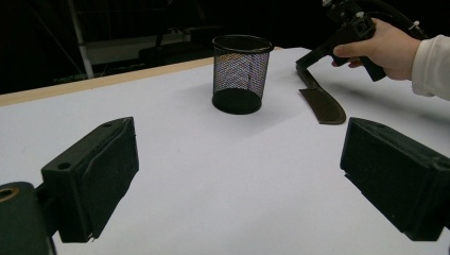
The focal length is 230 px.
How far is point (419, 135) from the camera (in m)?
0.344
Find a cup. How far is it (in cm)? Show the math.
Location: (241, 90)
Opposite edges: (243, 35), (243, 114)
Size in the image = 114 - 35 = 79 px
True size ≈ 12.6 cm
Distance = focal length × true size / size in the image = 230 × 12.6 / 79 = 36.7 cm
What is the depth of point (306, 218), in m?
0.215
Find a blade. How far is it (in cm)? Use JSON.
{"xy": [325, 106], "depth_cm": 38.6}
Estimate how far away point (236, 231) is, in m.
0.200
